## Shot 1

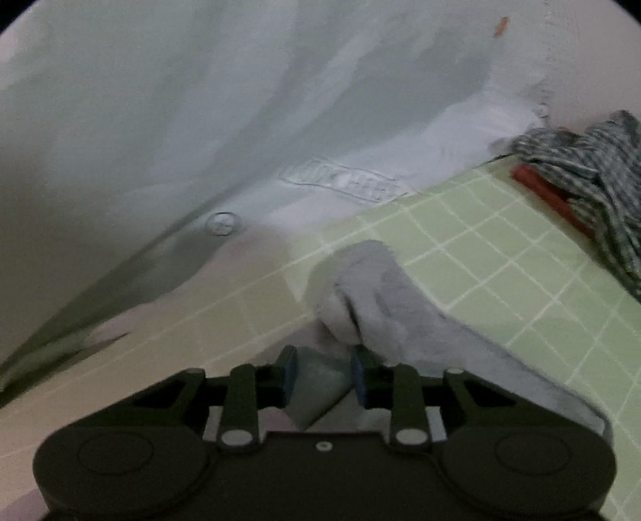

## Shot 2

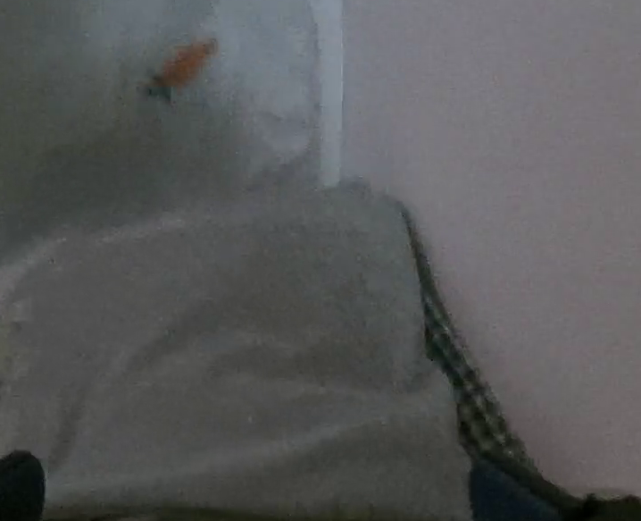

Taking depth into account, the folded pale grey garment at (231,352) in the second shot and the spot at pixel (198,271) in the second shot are 7 centimetres apart.
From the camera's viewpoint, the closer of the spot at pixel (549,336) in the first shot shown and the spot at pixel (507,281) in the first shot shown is the spot at pixel (549,336) in the first shot shown.
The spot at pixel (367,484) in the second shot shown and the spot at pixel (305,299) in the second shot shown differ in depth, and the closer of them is the spot at pixel (367,484) in the second shot shown.
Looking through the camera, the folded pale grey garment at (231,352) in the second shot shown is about 33 centimetres away.
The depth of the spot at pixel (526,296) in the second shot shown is 24 centimetres.
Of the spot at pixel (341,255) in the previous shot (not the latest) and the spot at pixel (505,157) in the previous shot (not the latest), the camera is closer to the spot at pixel (341,255) in the previous shot (not the latest).
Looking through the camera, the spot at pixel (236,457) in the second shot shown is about 27 centimetres away.
